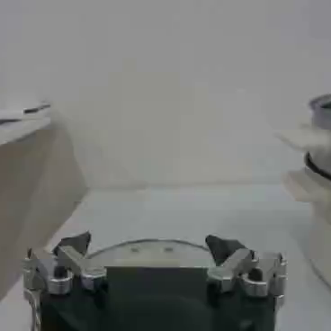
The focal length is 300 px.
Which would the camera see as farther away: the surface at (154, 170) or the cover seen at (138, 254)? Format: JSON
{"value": "surface at (154, 170)"}
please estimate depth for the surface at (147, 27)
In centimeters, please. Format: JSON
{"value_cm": 67.1}
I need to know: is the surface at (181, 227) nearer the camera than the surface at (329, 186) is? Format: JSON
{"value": false}
